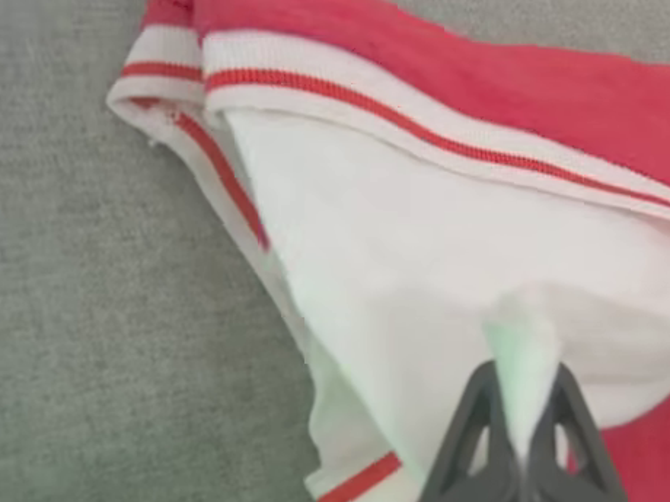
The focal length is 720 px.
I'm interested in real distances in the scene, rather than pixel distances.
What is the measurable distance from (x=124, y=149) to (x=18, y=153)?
0.83 inches

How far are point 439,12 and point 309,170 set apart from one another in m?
0.09

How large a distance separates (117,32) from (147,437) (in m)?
0.10

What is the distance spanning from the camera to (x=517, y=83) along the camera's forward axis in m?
0.22

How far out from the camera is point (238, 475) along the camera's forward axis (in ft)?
0.51

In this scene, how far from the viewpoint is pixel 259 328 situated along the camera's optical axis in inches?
6.75

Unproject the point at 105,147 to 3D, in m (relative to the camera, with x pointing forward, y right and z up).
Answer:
(0.185, -0.051, 0.024)

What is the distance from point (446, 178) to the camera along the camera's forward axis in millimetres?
190

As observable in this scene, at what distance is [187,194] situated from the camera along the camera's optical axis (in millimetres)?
184

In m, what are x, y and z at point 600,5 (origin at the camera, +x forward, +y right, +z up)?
(0.270, 0.104, 0.100)

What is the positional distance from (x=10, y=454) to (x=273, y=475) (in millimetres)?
47

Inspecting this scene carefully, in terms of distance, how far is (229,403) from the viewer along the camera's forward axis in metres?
0.16

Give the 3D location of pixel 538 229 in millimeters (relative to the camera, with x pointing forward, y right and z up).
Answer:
(189, 54, 6)

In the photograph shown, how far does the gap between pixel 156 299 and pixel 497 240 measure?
8.0cm

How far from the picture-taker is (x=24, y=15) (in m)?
0.20

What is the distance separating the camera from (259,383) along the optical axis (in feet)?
0.55

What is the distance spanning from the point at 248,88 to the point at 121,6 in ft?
0.15

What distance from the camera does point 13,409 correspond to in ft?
0.50
